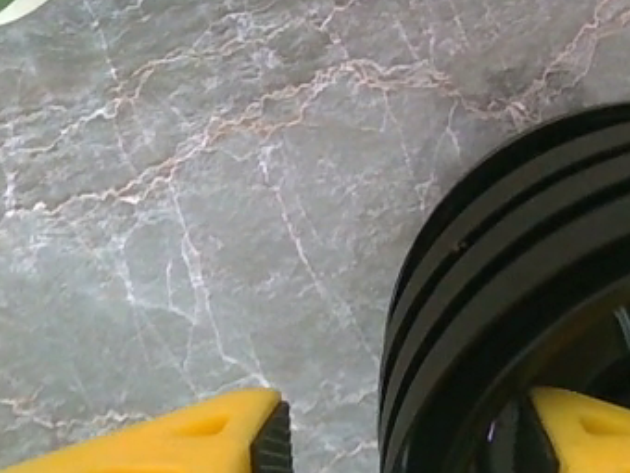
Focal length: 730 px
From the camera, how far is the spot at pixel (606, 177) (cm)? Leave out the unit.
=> 8.2
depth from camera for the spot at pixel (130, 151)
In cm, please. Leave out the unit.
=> 16.3
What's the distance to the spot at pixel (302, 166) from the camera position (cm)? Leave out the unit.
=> 15.3
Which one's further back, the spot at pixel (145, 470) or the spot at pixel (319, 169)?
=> spot at pixel (319, 169)
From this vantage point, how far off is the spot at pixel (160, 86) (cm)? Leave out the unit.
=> 15.8
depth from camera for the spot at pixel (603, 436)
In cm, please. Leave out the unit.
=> 7.6
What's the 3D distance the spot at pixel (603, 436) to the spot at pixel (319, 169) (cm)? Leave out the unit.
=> 8.9
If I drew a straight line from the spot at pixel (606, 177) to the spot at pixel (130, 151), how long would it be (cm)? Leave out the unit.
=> 11.0
